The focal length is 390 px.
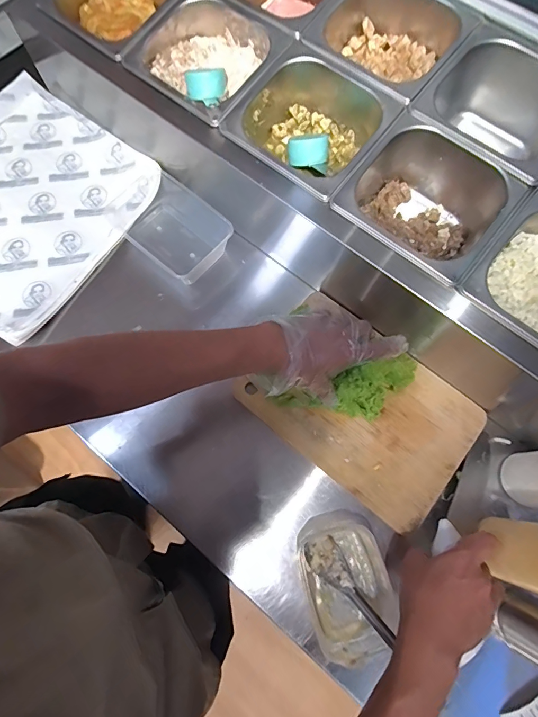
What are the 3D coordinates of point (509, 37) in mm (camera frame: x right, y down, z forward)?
(294, -393, 478)

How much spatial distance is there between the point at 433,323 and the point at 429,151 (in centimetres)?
21.9

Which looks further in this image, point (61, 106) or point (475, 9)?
point (61, 106)

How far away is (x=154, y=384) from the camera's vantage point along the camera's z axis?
35.0 centimetres

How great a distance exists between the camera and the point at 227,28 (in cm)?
55.0

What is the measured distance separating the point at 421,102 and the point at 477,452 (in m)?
0.451

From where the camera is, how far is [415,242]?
52.1 centimetres

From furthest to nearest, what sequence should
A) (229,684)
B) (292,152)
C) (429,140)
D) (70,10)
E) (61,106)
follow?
(229,684)
(61,106)
(70,10)
(292,152)
(429,140)

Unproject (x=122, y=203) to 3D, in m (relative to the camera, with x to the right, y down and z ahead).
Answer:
(-0.234, -0.248, 0.625)

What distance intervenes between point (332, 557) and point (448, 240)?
43.1 centimetres

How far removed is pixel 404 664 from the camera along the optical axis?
1.098 feet

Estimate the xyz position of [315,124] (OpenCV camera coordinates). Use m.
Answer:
(0.067, -0.337, 0.562)

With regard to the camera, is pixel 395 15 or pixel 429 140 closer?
pixel 429 140

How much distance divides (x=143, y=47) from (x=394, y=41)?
35.6cm

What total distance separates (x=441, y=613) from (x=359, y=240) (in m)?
0.403

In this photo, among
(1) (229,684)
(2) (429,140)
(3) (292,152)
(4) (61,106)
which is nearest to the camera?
(2) (429,140)

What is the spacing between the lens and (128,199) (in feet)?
2.054

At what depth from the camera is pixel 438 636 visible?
1.136 feet

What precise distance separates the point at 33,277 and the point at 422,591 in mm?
644

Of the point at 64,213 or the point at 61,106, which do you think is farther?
the point at 61,106

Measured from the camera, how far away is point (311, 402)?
52.3 cm

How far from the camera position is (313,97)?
21.69 inches

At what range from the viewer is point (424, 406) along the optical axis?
1.732ft
